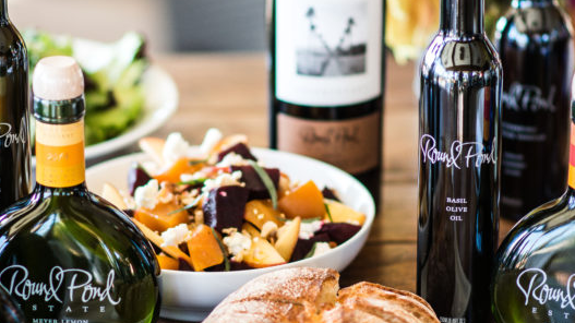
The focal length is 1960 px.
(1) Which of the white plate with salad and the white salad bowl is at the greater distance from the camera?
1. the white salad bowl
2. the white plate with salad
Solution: 2
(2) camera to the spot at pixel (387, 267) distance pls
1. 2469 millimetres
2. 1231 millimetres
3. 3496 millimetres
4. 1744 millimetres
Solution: 2
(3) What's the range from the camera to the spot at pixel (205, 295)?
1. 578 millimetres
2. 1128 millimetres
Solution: 2
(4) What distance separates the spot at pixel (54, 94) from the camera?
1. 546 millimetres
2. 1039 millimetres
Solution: 2
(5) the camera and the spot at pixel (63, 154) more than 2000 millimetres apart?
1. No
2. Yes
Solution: 1
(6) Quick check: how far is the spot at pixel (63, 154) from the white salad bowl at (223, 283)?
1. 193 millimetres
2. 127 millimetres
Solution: 2
